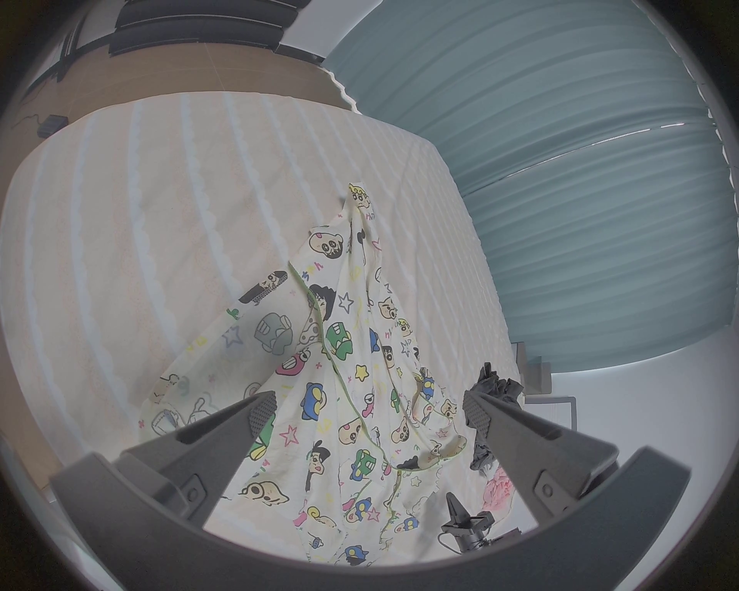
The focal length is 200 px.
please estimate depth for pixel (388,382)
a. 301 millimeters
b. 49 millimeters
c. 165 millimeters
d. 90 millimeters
a
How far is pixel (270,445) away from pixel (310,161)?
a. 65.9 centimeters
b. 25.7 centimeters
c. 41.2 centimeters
c
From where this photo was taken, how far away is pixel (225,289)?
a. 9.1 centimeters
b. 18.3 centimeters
b
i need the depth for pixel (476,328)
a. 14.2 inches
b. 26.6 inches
b
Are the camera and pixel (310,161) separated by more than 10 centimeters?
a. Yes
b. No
a
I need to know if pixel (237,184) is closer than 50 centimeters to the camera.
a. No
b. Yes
b
